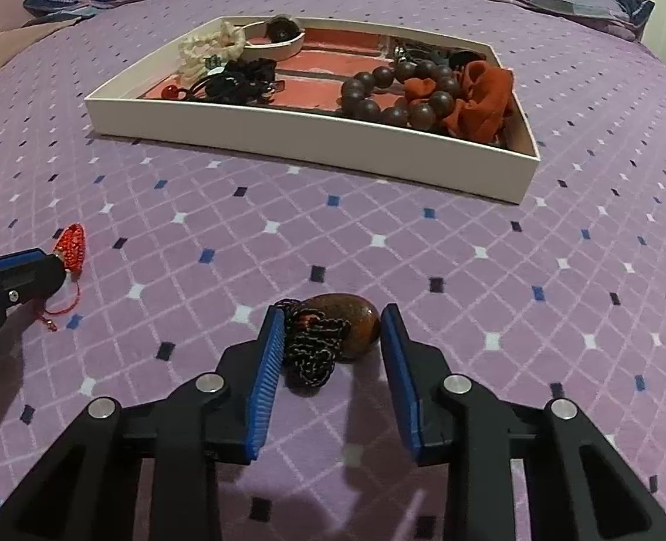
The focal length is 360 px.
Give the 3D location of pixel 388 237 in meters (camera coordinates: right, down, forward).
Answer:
(0.028, -0.016, 0.178)

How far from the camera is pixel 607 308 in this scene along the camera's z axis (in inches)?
5.84

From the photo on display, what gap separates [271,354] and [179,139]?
0.193 metres

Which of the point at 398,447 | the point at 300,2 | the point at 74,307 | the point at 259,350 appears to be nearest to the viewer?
the point at 259,350

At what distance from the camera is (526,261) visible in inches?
6.74

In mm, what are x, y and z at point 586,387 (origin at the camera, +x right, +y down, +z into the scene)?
(108, 54, 123)

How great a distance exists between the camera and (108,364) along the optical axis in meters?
0.127

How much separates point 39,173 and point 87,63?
12.88 inches

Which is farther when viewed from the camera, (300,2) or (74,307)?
(300,2)

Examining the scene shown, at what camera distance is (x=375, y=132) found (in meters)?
0.187

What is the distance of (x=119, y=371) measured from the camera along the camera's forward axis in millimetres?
125

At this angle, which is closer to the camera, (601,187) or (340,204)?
(340,204)

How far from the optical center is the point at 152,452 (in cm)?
6.5

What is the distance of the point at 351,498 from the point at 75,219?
206 millimetres

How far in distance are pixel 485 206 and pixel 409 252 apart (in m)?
0.063

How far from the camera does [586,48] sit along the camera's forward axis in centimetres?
48.8

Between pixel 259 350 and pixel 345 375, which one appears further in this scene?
pixel 345 375

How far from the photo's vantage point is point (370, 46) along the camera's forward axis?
34.9 cm

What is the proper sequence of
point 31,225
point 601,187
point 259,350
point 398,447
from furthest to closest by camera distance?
point 601,187 > point 31,225 > point 398,447 > point 259,350

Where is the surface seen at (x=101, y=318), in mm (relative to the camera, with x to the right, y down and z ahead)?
(-104, 25, 140)

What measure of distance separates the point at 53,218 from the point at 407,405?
22.7cm

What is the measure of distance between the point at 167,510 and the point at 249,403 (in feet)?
0.107

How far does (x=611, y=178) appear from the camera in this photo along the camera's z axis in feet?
0.726
